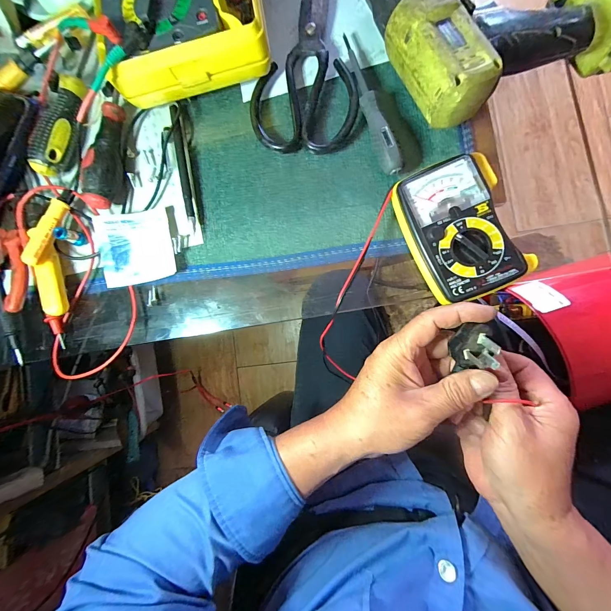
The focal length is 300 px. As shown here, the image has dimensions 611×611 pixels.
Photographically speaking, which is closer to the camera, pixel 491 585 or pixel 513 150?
pixel 491 585

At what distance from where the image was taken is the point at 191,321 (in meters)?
0.296

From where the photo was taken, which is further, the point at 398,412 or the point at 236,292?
the point at 236,292

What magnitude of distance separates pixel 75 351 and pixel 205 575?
0.248 m

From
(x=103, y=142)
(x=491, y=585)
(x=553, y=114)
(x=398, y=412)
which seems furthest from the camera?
(x=553, y=114)

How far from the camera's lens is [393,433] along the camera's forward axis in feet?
0.759

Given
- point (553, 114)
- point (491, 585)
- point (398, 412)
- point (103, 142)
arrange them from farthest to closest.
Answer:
point (553, 114) → point (103, 142) → point (491, 585) → point (398, 412)

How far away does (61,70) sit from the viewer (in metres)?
0.323

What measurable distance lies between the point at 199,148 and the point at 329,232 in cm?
16.6

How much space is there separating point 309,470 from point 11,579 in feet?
2.213

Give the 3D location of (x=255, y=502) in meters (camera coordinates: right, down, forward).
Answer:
(-0.041, 0.162, 0.248)

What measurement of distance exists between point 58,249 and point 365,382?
0.332m

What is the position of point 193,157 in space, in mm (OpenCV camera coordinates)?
(-117, -155, 316)

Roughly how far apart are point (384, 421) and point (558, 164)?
1.024 metres

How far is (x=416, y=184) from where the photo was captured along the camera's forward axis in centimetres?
25.5

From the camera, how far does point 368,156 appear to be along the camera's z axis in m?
0.291

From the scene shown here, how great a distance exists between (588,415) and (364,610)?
406 mm

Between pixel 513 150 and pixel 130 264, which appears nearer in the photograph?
pixel 130 264

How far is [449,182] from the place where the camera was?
25.2 cm

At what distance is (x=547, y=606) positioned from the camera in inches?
10.43

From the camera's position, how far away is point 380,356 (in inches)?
9.91

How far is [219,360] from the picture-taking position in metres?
1.010

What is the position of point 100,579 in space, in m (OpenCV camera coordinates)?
(-0.160, 0.214, 0.236)
